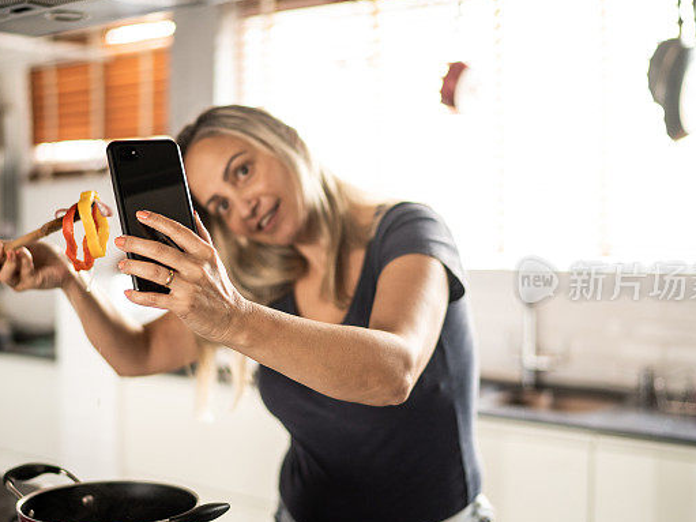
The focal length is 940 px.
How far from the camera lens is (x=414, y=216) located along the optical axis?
134 cm

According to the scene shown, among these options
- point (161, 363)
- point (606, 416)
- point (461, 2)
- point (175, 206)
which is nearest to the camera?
point (175, 206)

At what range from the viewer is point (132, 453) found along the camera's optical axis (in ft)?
10.7

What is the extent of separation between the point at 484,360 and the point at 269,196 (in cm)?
186

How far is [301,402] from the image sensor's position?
1398 millimetres

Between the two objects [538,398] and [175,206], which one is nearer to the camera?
[175,206]

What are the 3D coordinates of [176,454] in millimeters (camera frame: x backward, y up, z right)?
(-3108, -648, -574)

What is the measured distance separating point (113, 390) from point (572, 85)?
73.1 inches

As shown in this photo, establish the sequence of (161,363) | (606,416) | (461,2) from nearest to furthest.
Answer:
(161,363)
(606,416)
(461,2)

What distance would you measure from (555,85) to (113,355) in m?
1.89

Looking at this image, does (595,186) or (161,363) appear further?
(595,186)

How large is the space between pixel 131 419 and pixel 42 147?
5.70 ft

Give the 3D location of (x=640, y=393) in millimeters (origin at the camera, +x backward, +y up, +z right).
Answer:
(-2765, -379, 836)

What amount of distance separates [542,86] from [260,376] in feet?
5.93

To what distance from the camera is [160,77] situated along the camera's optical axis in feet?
13.3

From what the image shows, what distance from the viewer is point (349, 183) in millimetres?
1532

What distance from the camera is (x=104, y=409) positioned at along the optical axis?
11.0 ft

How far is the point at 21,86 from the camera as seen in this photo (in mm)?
4481

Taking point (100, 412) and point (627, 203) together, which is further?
point (100, 412)

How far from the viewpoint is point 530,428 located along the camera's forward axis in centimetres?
241

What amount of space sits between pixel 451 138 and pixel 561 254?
52 centimetres

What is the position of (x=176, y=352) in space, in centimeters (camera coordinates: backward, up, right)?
(-156, -15, -29)

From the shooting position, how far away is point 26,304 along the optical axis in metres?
4.35
